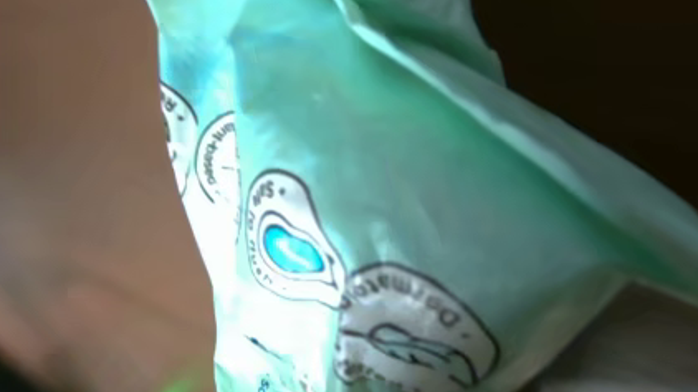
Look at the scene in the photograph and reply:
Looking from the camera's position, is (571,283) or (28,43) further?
(28,43)

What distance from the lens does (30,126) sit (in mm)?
155

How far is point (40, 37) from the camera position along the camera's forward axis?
0.128 meters

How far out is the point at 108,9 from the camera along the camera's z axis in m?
0.108

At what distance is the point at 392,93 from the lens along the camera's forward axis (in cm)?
6.8

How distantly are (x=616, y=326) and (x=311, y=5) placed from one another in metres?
0.061

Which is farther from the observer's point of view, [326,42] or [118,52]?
[118,52]

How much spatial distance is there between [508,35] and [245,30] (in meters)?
0.037

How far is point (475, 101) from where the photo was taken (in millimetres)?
61

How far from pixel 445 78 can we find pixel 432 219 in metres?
0.017

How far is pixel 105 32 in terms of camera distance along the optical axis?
0.112m

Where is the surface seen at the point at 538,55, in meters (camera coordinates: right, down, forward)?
(0.022, -0.016, 0.063)

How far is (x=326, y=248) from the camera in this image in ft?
0.245

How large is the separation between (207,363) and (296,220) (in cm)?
10.9

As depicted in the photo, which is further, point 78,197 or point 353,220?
point 78,197

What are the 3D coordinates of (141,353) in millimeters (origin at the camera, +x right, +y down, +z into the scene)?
(-76, 58, 199)

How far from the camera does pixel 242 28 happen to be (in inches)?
3.14
